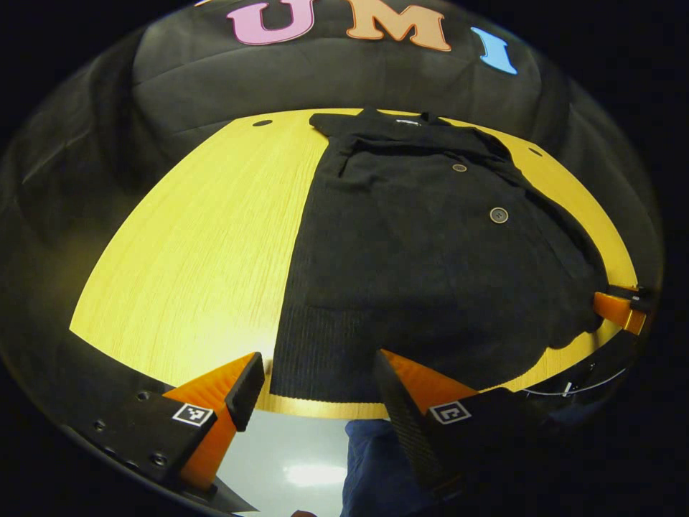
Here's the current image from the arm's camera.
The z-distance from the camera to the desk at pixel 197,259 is 0.19 m.
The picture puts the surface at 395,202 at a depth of 0.23 m.
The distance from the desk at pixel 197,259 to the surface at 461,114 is 0.89 m.
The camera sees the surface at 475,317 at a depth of 0.15 m.
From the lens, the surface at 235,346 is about 0.14 m away.
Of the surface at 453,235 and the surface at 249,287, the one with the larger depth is the surface at 453,235.
